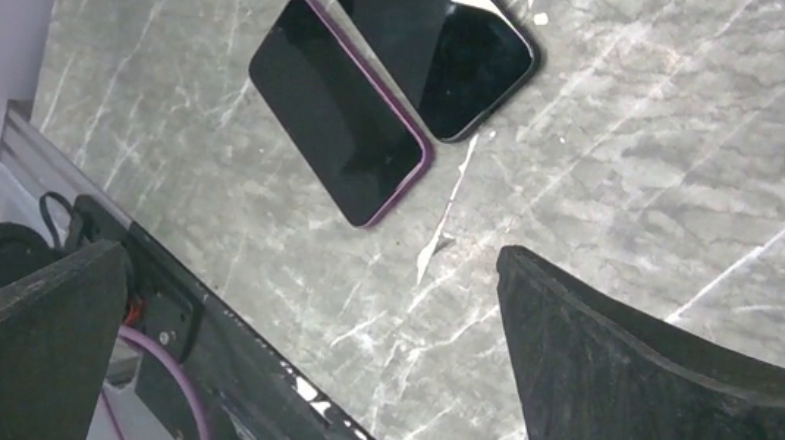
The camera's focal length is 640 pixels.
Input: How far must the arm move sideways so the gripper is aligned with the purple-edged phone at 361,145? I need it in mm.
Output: About 22 mm to the right, I think.
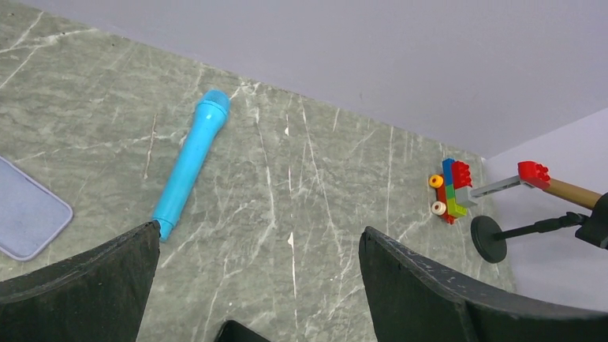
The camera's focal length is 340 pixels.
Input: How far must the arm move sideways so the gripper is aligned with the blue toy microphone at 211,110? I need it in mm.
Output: About 85 mm to the left, I think.
